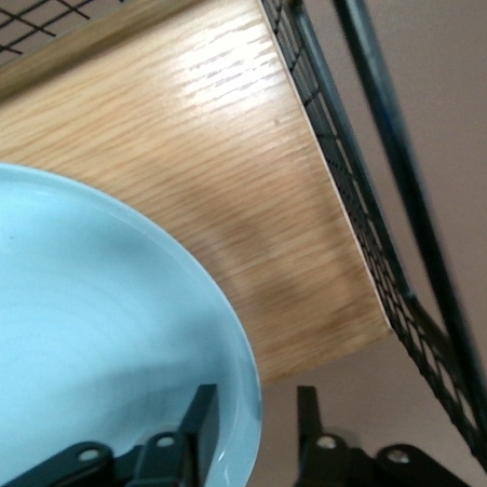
To get the tool pointing straight at the plate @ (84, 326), which way do I go and by how much? Answer in inches. Left by 3 inches, then up by 1 inch
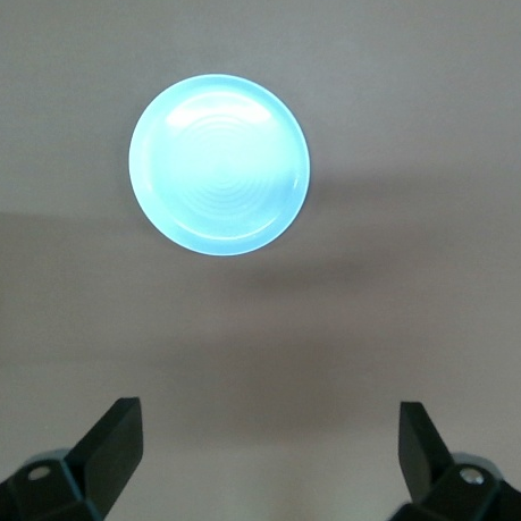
To get the tool pointing straight at the plate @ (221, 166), which way do I go and by how much? Answer in inches. Left by 3 inches, then up by 5 inches
